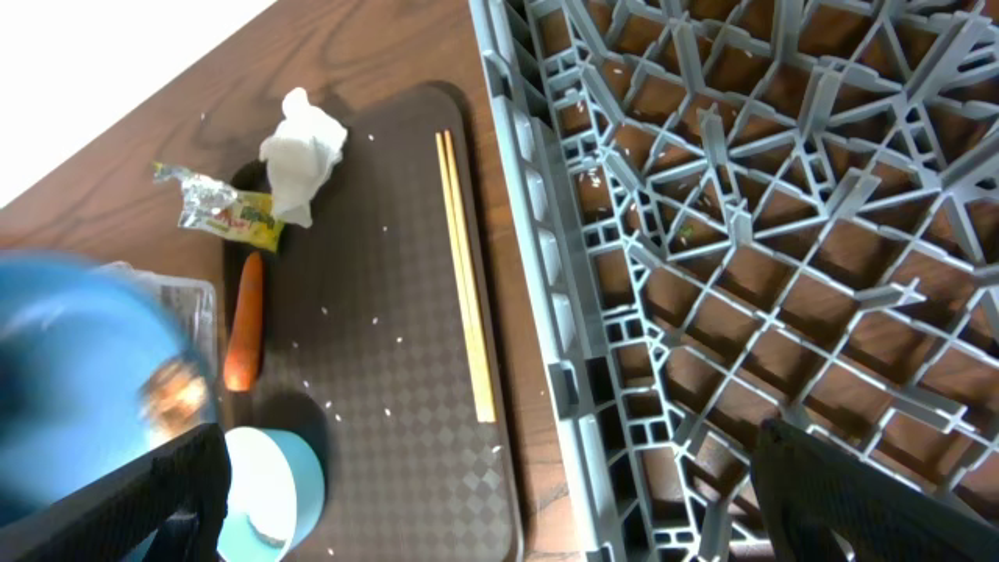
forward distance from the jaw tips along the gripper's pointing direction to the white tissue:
0.409 meters.
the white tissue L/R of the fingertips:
Left.
